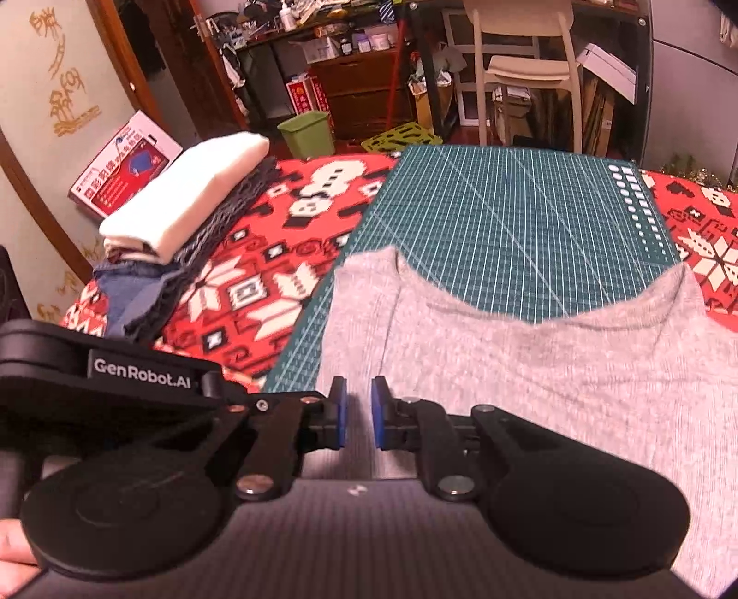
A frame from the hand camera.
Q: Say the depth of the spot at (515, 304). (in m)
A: 0.211m
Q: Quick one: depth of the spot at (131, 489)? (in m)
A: 0.044m
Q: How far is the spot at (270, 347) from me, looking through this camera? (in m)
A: 0.242m
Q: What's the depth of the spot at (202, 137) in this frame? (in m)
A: 2.472m
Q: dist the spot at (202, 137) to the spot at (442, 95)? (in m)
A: 2.096m
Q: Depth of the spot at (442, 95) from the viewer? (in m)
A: 1.327m
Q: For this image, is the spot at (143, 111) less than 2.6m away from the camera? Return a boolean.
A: true
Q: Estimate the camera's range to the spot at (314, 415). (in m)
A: 0.097m
